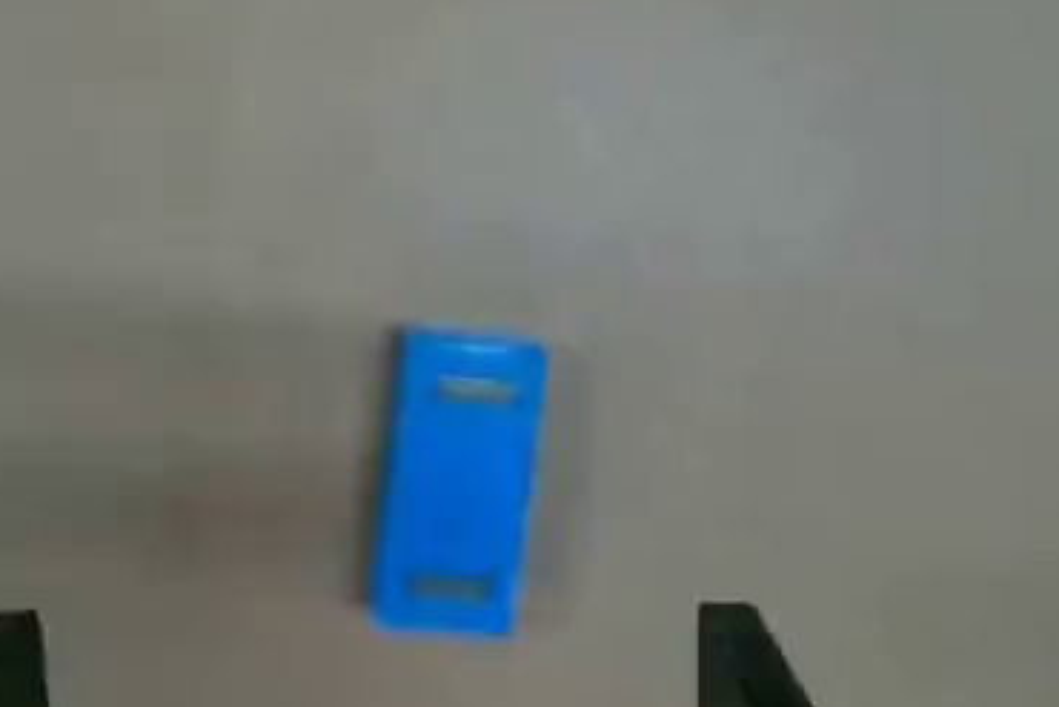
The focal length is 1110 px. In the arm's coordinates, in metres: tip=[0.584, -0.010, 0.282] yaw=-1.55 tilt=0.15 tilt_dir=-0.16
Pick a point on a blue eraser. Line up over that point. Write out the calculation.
Blue eraser: pixel (467, 390)
Spot straight below the gripper: (402, 400)
Error right in the image ≈ 0.023 m
Error up in the image ≈ 0.004 m
Image right, in the arm's axes = (cos(yaw), sin(yaw)) = (cos(-1.55), sin(-1.55)) = (0.021, -1.000)
Image up, in the arm's axes = (-sin(yaw), cos(yaw)) = (1.000, 0.021)
Move = error right × image right + error up × image up = 0.023 × (0.021, -1.000) + 0.004 × (1.000, 0.021) = (0.004, -0.023) m
Target = tip + move = (0.584, -0.010) + (0.004, -0.023) = (0.588, -0.033) m
Distance to move = √(0.004² + (-0.023)²) = 0.023 m
Lined up already (within 0.02 m)? 0.023 ≥ 0.02, so no
